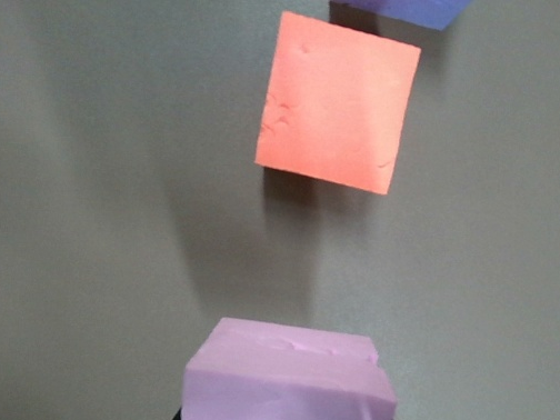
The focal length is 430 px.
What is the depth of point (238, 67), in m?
0.230
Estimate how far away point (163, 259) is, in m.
0.251
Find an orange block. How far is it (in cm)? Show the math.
Pixel: (338, 100)
Endpoints: (318, 178), (352, 29)
Size in pixels = sqrt((352 - 318)^2 + (178 - 29)^2) = 153 px
True size ≈ 6.1 cm
Distance = focal length * true size / size in pixels = 430 * 6.1 / 153 = 17.1 cm
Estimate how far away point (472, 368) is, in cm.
27.6
